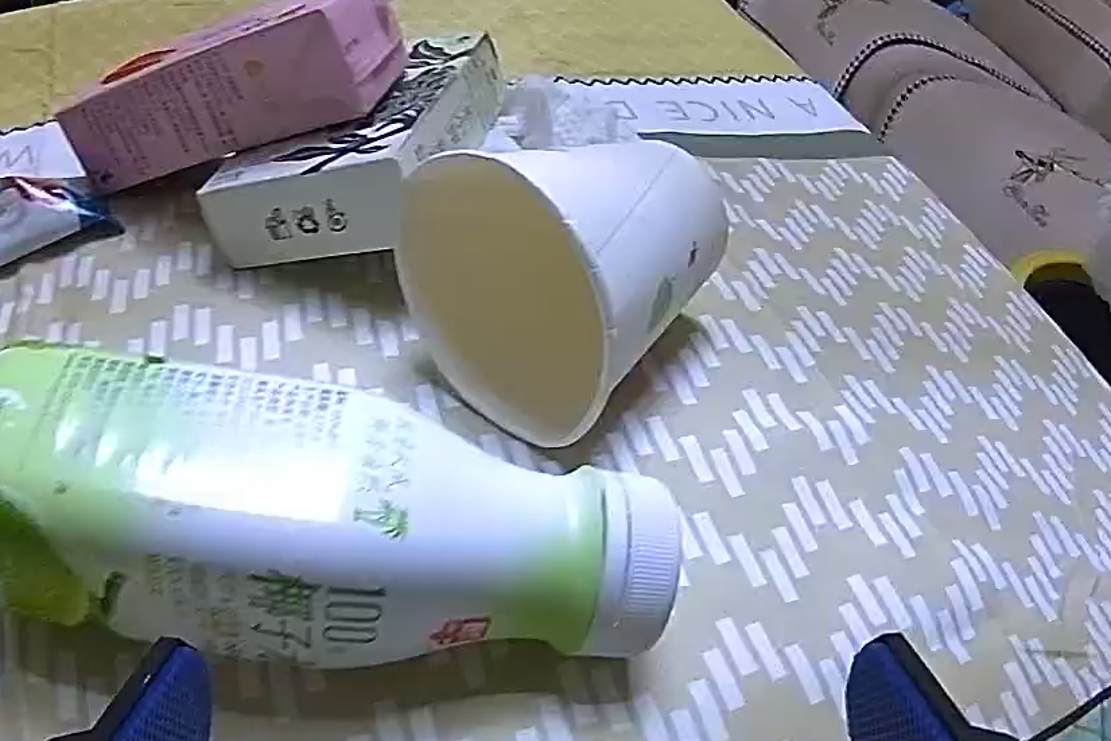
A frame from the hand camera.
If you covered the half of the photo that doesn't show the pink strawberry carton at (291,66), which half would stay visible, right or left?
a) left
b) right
a) left
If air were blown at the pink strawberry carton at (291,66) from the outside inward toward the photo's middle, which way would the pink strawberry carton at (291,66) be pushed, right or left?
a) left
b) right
b) right
